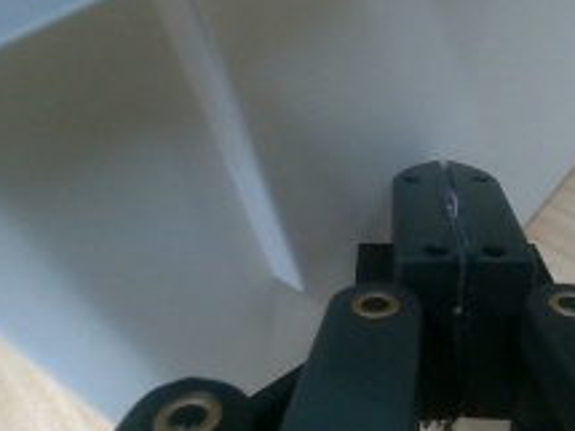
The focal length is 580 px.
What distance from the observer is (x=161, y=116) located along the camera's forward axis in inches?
2.71

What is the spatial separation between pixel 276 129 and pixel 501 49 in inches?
2.11

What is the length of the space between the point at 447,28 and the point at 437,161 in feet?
0.082

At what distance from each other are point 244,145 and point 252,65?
0.034 ft

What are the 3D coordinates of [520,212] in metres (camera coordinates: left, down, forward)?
(-0.066, -0.001, 0.158)

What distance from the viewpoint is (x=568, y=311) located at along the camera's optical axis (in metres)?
0.066

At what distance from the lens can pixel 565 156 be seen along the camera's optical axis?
16.3 centimetres

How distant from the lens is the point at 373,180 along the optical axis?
9.3cm

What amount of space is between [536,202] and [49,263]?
13.5 centimetres

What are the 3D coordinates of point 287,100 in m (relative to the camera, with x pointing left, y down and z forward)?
(0.000, -0.015, 0.075)

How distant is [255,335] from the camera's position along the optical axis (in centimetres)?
9.4

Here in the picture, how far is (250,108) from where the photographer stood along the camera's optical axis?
7.2 centimetres

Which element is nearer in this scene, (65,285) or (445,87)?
(65,285)

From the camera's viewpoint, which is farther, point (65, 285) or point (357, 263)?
point (357, 263)

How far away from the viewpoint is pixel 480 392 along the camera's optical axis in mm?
79

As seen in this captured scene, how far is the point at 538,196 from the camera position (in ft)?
0.531

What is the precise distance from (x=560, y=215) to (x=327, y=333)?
0.120 m

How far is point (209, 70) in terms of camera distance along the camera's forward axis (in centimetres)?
6.8

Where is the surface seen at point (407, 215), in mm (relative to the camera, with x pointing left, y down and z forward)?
(-18, 0, 86)

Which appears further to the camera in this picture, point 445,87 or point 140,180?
point 445,87

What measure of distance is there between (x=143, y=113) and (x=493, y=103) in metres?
0.074
